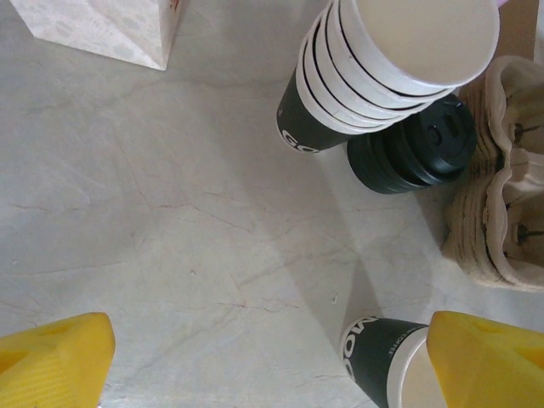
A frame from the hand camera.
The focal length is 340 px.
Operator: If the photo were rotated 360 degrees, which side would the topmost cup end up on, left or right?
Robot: Right.
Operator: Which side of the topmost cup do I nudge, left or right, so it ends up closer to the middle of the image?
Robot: Right.
